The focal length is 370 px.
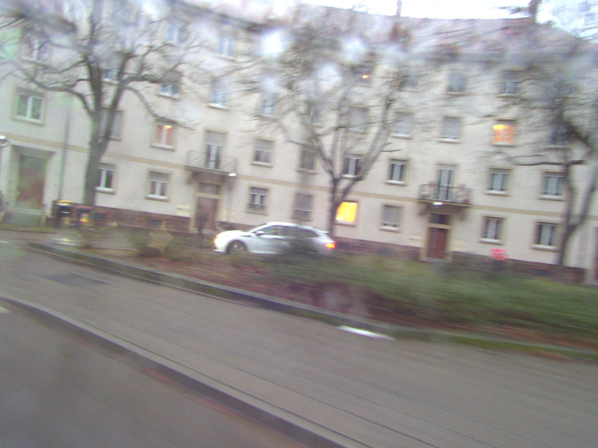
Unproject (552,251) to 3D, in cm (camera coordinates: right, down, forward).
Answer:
(1545, 160, 2253)

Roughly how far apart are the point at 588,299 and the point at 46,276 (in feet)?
34.0

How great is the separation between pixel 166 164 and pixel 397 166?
14918 millimetres

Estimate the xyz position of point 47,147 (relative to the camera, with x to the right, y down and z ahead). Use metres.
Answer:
(-13.63, -3.99, 19.99)

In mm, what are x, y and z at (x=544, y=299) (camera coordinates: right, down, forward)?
(3910, 1158, 5877)

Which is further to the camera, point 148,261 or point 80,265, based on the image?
point 148,261

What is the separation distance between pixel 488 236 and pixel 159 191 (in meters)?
21.1

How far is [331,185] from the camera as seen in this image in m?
24.8

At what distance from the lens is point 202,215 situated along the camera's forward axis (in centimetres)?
1957

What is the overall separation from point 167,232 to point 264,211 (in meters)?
6.18

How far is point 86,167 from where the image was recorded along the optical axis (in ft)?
68.7

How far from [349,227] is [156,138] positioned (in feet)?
44.0

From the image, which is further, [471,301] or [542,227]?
[542,227]

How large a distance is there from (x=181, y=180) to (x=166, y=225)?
288 centimetres

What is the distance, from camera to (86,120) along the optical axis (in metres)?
20.8

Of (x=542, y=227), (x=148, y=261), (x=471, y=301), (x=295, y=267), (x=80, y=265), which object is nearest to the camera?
(x=471, y=301)

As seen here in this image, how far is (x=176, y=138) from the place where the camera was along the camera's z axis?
74.8ft

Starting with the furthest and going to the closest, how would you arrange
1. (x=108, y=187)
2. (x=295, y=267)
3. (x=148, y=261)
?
(x=108, y=187) → (x=148, y=261) → (x=295, y=267)

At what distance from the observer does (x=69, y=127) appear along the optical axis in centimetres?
2047

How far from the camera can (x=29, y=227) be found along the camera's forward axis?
15.7 meters

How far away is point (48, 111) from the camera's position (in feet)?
65.4

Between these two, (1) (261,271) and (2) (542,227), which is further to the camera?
(2) (542,227)

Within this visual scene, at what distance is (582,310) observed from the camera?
5579 millimetres
